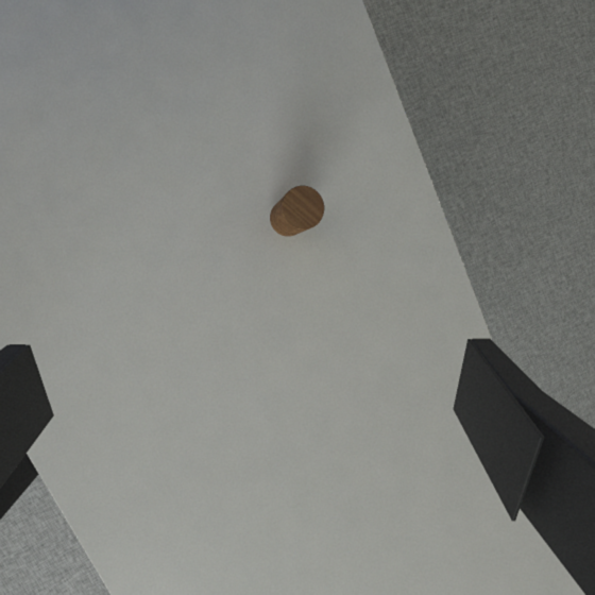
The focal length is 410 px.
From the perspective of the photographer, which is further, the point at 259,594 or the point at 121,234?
the point at 259,594

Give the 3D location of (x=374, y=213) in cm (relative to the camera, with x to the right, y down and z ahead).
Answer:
(8.8, -9.6, 47.0)

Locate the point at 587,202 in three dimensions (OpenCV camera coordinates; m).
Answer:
(0.918, -0.301, 1.306)

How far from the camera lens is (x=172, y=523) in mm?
447

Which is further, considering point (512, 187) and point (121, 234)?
point (512, 187)

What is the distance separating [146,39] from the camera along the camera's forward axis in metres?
0.410

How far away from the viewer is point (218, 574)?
18.13 inches

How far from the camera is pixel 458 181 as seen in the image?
1211 mm

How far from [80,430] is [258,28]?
456mm

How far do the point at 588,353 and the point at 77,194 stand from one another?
152.3 cm

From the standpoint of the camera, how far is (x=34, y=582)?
3.425 ft

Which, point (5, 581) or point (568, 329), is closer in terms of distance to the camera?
point (5, 581)

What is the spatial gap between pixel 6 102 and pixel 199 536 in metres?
0.481

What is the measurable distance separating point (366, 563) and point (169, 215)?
1.526 feet

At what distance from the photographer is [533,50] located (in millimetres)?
1233

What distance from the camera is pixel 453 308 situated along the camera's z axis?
49.9 cm

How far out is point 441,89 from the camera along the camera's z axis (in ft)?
3.876
